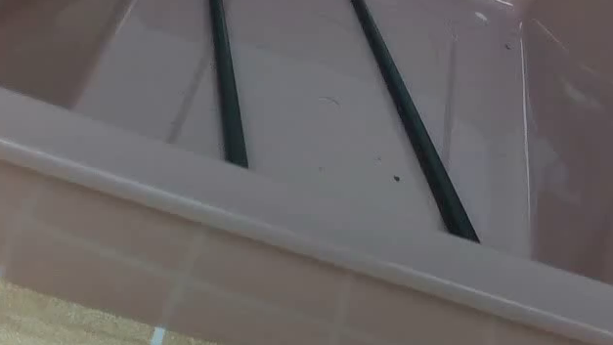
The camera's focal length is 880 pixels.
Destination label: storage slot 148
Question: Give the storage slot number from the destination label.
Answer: Slot 148

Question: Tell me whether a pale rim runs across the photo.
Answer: Yes, a pale rim crosses the photo at a slant.

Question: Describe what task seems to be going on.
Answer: Unclear, perhaps handling a plastic bin.

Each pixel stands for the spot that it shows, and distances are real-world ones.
Question: How far off is pixel <466, 85> from pixel <233, 86>? Reply in plain English.
Answer: Between pixel <233, 86> and pixel <466, 85>, the distance is 4.2 inches.

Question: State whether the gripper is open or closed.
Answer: Open, if the dark bars are its fingers.

Question: How far is the box near <295, 210> to pixel <196, 245>? Reply in plain English.
Answer: Pixel <196, 245> lies at a distance from the box near <295, 210> of about 1.4 inches.

Question: Of pixel <466, 85> and the box near <295, 210>, which has the smaller depth? Reply in plain English.
Answer: Between pixel <466, 85> and the box near <295, 210>, the lens is nearest to the box near <295, 210>.

